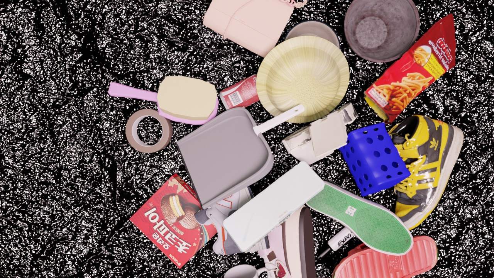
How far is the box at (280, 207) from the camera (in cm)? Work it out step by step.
Edge pixels: (232, 239), (315, 172)
Actual span across the line of sight ≈ 19.8 cm
Span in pixels = √((315 - 232)² + (239 - 172)²) = 107 px
Focal length ≈ 350 px
Distance from the camera = focal length · actual span / span in pixels = 350 · 19.8 / 107 = 64.8 cm
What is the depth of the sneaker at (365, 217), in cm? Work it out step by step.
Edge pixels: (322, 189), (410, 249)
Actual span across the line of sight ≈ 22.1 cm
Span in pixels = √((410 - 322)² + (249 - 189)²) = 107 px
Distance from the camera = focal length · actual span / span in pixels = 350 · 22.1 / 107 = 72.3 cm
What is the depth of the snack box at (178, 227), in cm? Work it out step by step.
Edge pixels: (151, 196), (202, 246)
Actual span across the line of sight ≈ 15.6 cm
Span in pixels = √((202 - 151)² + (246 - 196)²) = 71 px
Distance from the camera = focal length · actual span / span in pixels = 350 · 15.6 / 71 = 76.9 cm
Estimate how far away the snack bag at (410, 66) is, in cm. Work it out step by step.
Edge pixels: (370, 107), (454, 27)
Actual span across the line of sight ≈ 23.3 cm
Span in pixels = √((454 - 370)² + (107 - 27)²) = 116 px
Distance from the camera = focal length · actual span / span in pixels = 350 · 23.3 / 116 = 70.3 cm
